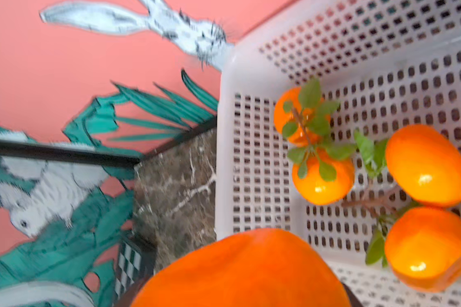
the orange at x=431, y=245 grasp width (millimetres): 59
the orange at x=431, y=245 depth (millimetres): 187
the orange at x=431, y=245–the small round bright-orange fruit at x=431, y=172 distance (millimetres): 47
